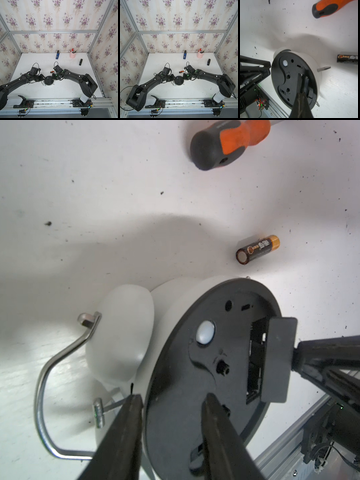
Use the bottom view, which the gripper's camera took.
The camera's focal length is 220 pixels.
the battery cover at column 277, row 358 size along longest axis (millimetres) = 54
